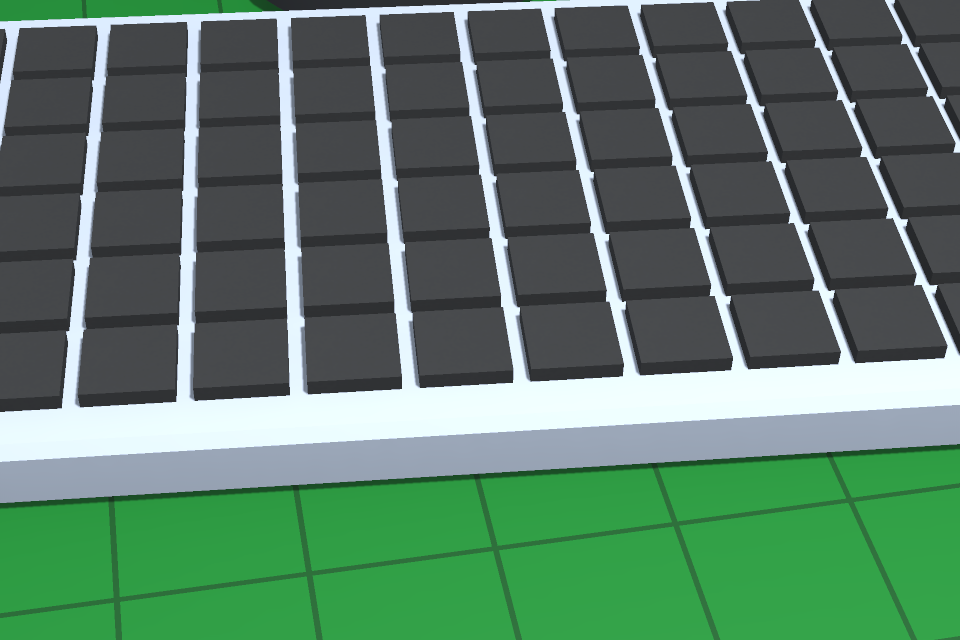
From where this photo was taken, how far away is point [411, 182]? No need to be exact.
approximately 34 centimeters

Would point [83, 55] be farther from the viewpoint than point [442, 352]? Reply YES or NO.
YES

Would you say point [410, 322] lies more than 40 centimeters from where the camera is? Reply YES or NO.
NO

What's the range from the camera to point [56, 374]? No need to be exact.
approximately 30 centimeters

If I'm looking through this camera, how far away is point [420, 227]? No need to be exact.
approximately 33 centimeters

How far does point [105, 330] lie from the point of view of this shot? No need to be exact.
approximately 31 centimeters

